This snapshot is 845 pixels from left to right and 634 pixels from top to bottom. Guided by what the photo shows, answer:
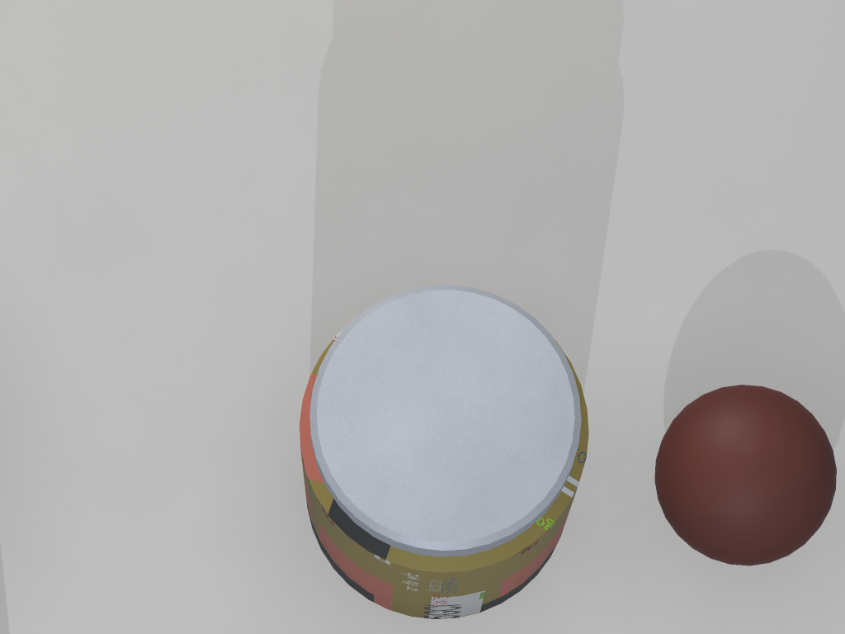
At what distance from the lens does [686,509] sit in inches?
38.54

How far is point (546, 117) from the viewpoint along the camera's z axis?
105.3 centimetres

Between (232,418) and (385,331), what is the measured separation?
12.9 centimetres

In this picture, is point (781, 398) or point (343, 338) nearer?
point (343, 338)

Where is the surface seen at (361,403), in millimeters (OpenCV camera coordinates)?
(-18, 25, 907)

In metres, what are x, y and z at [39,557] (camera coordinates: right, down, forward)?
(-0.123, 0.077, 1.015)

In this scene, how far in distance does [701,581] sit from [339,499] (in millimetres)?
165

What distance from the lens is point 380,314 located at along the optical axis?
91.3 centimetres

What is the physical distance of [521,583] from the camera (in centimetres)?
99.2

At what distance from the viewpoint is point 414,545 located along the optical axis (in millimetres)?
899

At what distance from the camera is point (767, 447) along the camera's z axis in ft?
3.182

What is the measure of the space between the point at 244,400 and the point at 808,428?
0.183 metres

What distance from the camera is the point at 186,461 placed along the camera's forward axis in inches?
40.29

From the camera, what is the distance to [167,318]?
3.394 feet

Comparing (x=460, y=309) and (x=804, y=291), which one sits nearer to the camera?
(x=460, y=309)

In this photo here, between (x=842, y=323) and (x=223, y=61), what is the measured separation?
22.2cm

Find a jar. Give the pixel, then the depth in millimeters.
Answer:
(441, 450), 904 millimeters

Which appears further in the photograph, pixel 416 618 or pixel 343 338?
pixel 416 618
